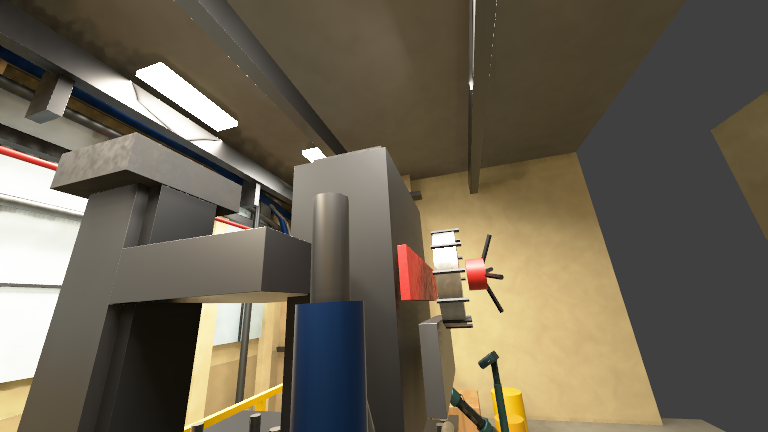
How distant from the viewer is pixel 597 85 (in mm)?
3821

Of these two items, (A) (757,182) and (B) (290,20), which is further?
(A) (757,182)

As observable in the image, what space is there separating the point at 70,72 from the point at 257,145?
2.35 meters

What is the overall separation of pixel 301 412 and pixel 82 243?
51.90 inches

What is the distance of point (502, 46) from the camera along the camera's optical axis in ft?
10.32

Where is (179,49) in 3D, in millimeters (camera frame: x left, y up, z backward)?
(2220, 1808, -2955)

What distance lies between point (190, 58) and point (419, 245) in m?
3.31

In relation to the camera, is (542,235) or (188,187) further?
(542,235)

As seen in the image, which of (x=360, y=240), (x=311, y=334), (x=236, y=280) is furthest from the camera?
(x=360, y=240)

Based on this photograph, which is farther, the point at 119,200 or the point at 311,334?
the point at 119,200

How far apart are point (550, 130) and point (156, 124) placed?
583.7 cm

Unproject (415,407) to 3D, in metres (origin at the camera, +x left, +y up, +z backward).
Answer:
(-0.141, -0.858, -1.219)

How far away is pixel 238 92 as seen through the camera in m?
3.57

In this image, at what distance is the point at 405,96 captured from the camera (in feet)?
12.51

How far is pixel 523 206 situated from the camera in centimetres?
554.6

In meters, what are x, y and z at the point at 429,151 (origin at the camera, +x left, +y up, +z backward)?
(-0.874, 1.238, -5.226)

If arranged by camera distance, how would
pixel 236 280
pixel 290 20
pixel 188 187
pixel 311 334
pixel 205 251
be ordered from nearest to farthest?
pixel 311 334 < pixel 236 280 < pixel 205 251 < pixel 188 187 < pixel 290 20

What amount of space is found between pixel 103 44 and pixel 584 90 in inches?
232.58

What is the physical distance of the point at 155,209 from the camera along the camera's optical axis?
3.982 ft

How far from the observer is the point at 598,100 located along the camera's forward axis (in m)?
4.12

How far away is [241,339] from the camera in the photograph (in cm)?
462.8

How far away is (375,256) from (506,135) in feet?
14.95

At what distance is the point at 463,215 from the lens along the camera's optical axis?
229.74 inches
